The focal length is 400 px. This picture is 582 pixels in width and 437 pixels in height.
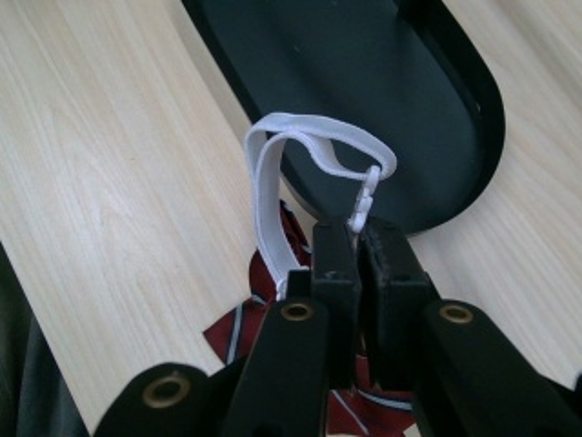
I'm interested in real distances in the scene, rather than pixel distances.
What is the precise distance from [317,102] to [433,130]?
0.09m

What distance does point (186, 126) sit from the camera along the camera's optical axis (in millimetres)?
289

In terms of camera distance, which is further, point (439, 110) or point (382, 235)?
point (439, 110)

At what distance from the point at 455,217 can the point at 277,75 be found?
0.16 metres

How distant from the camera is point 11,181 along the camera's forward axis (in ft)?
0.94

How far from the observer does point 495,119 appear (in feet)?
0.86

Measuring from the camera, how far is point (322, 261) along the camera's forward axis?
0.08 m

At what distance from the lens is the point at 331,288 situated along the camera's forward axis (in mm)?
75

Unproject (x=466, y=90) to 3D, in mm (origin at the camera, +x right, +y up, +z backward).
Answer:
(128, 94, -280)

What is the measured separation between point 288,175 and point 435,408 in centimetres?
22.6

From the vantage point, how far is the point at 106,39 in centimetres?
30.6

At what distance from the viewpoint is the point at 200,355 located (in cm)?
26.0

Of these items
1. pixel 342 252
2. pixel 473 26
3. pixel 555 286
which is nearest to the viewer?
pixel 342 252

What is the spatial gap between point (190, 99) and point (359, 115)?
0.407 ft

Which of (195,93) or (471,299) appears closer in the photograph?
(471,299)

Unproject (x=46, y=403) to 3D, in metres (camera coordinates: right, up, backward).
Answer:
(-0.201, -0.152, -0.336)

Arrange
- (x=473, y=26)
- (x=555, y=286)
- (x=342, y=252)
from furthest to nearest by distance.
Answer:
1. (x=473, y=26)
2. (x=555, y=286)
3. (x=342, y=252)

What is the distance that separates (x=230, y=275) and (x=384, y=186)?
0.12 m

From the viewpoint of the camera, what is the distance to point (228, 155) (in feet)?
0.93

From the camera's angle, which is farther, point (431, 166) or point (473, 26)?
point (473, 26)

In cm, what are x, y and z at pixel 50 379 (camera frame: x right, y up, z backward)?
(-19.5, -13.1, -33.1)

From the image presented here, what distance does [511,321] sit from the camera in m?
0.26

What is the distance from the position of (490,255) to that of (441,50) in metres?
0.15
